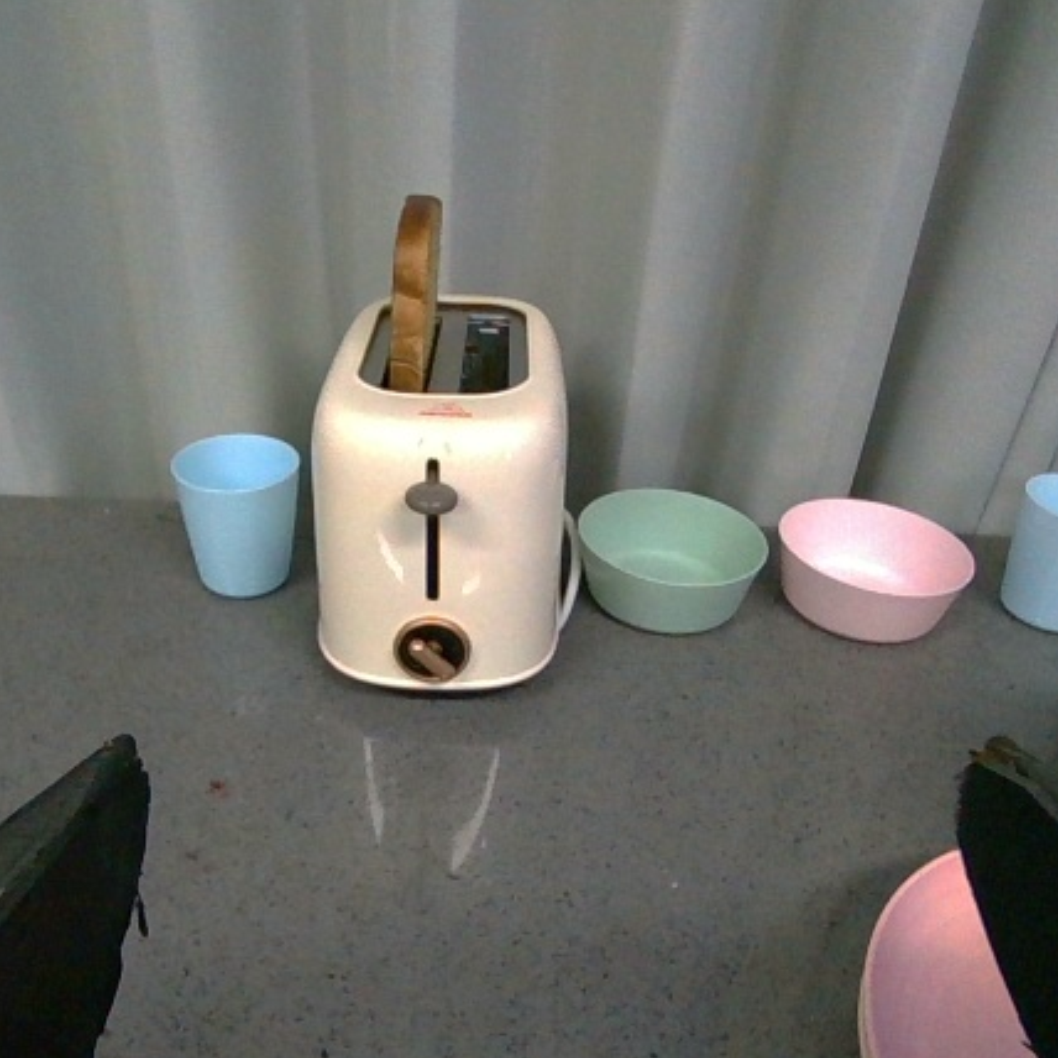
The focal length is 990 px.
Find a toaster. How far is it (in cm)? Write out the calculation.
Location: (438, 478)
Edges: (315, 499), (565, 488)
Size in pixels = sqrt((565 - 315)^2 + (499 - 488)^2) = 250 px
Actual size: about 12.3 cm
Distance from the camera = focal length * actual size / size in pixels = 990 * 12.3 / 250 = 48.7 cm
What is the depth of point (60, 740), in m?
0.510
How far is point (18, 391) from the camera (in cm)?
68.6
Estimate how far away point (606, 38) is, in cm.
57.6
